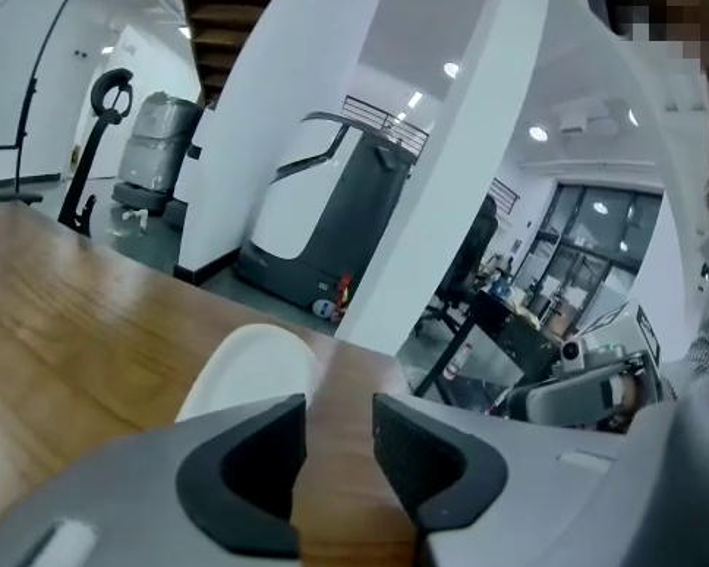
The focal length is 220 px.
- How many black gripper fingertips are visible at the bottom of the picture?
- There are two black gripper fingertips visible.
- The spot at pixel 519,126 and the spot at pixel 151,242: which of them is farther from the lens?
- the spot at pixel 519,126
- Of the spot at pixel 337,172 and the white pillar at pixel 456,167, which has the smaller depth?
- the white pillar at pixel 456,167
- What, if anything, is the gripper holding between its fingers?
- Nothing
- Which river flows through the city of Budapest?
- The Danube
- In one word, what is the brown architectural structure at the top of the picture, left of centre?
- Stairs
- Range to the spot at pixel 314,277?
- 118.1 centimeters
